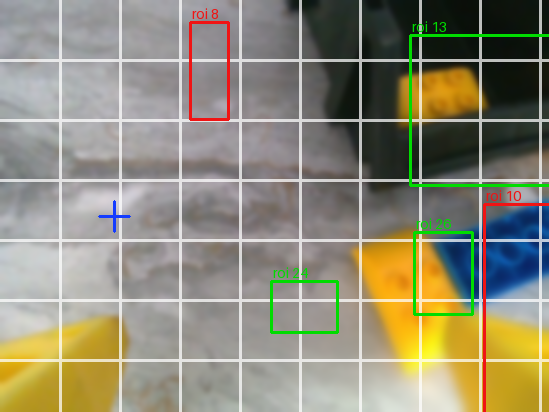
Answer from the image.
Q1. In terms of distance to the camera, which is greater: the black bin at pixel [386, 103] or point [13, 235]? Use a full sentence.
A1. Looking at the black bin at pixel [386, 103] and point [13, 235], the one further back is point [13, 235].

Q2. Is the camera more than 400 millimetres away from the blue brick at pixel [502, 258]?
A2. no

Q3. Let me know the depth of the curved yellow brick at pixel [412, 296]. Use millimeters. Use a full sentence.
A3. From the lens, the curved yellow brick at pixel [412, 296] is about 148 millimetres away.

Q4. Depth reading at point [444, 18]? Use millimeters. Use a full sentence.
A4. The distance between the lens and point [444, 18] is 231 millimetres.

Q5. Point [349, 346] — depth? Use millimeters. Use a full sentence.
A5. The distance between the lens and point [349, 346] is 159 millimetres.

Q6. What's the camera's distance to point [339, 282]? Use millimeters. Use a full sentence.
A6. The picture puts point [339, 282] at a depth of 169 millimetres.

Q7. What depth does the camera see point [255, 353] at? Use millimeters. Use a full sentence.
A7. The depth of point [255, 353] is 155 millimetres.

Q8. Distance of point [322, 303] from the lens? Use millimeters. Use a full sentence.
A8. Along the camera's viewing axis, point [322, 303] is 165 millimetres out.

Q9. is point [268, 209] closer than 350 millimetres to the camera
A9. yes

